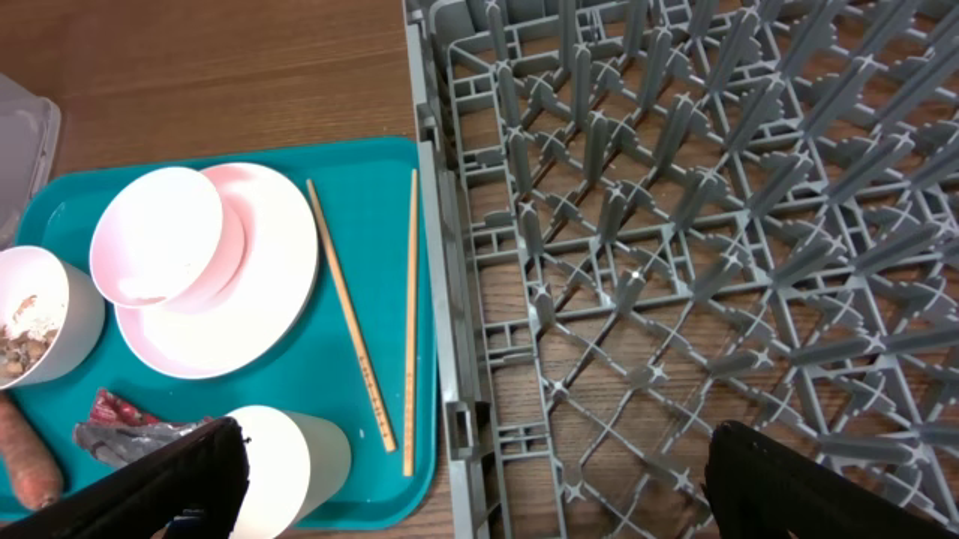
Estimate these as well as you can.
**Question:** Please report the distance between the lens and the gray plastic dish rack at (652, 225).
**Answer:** About 350 mm

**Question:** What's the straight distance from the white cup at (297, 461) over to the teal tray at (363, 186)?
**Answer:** About 232 mm

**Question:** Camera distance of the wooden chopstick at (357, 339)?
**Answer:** About 373 mm

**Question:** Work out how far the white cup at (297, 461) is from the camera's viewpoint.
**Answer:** About 275 mm

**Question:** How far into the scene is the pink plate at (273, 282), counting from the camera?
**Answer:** About 403 mm

